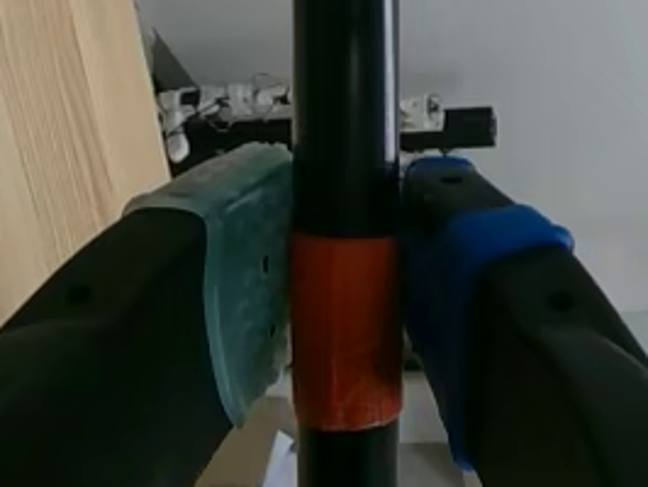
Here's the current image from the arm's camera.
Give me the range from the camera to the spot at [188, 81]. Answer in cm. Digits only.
214.9
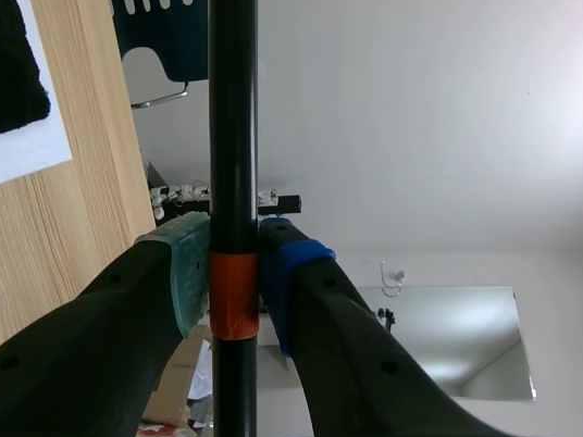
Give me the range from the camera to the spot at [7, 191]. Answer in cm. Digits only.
38.7
